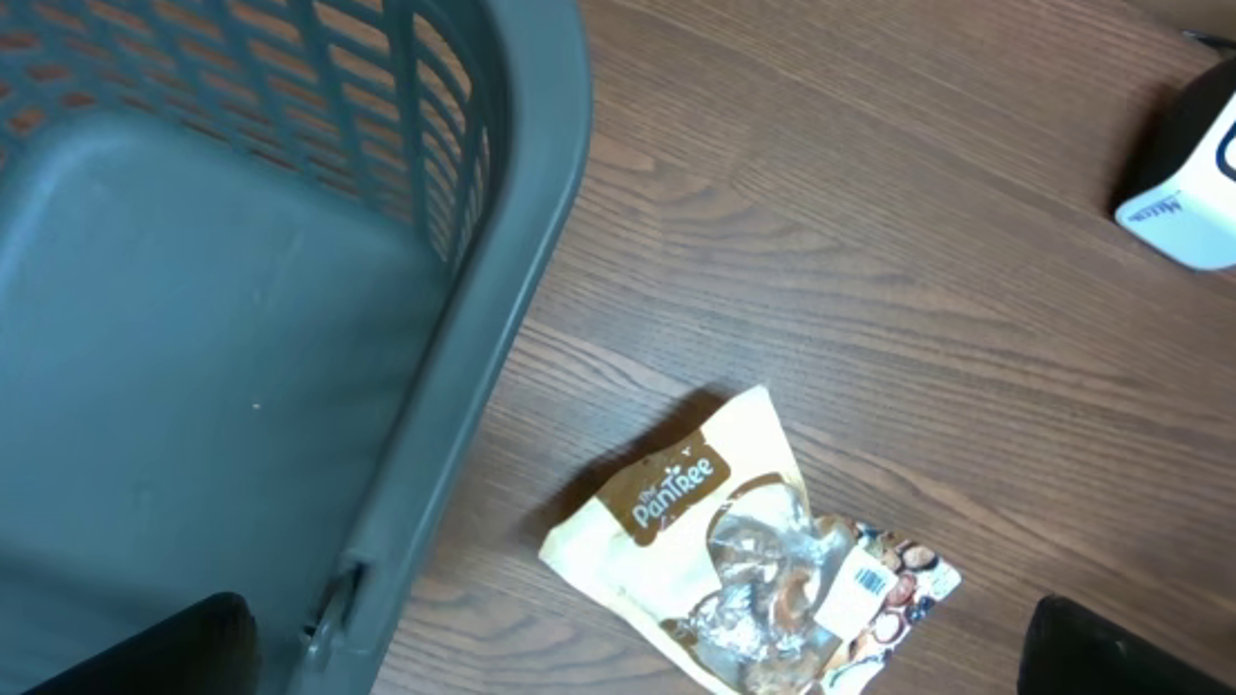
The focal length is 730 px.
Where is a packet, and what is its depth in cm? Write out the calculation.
Location: (772, 593)
Opposite edges: (639, 461), (875, 673)
Span in pixels = √((875 - 639)² + (673 - 461)²) = 317 px
Actual span ≈ 19.5 cm
Depth = focal length × actual span / span in pixels = 730 × 19.5 / 317 = 44.9 cm
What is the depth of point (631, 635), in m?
0.432
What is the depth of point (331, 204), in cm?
40.0
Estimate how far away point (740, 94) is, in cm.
46.5
